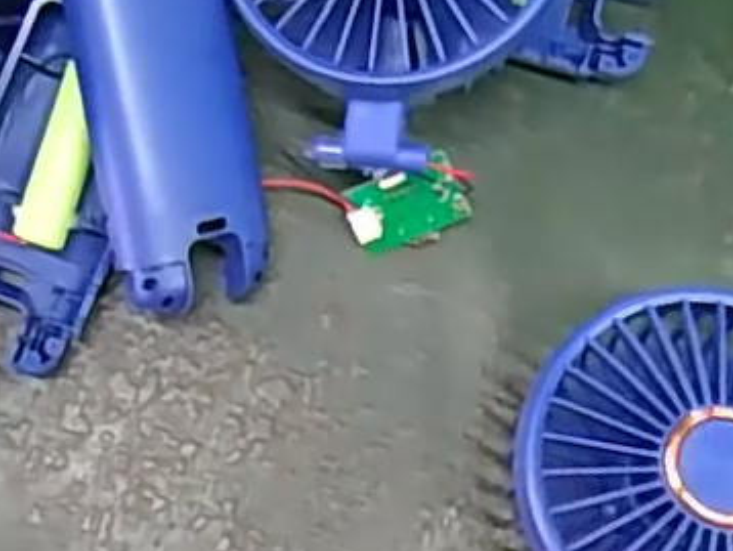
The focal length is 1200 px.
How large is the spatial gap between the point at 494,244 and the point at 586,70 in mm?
54

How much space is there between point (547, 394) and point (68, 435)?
127mm

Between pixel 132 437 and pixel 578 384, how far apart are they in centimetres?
11.8

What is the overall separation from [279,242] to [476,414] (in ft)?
0.234

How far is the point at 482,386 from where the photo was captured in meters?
0.330

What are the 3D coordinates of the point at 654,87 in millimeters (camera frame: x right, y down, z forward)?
(82, -54, 354)

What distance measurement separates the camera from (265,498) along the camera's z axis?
32.0 centimetres

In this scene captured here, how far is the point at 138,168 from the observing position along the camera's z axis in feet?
0.976

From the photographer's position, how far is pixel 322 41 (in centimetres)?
29.7

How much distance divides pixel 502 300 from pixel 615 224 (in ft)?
0.129

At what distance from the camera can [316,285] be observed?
333mm

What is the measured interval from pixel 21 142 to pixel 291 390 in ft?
0.322

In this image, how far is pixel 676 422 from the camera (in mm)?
287

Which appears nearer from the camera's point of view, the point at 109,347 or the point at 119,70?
the point at 119,70

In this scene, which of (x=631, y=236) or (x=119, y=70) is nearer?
(x=119, y=70)

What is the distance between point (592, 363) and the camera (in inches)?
11.45

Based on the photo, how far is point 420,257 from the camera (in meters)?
0.336

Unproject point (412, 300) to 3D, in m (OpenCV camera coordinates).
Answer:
(0.012, 0.007, 0.333)

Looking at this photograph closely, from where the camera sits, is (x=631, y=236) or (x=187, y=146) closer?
(x=187, y=146)

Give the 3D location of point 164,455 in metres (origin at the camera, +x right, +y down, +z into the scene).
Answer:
(-0.054, 0.048, 0.319)

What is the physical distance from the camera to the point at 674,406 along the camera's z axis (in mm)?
289
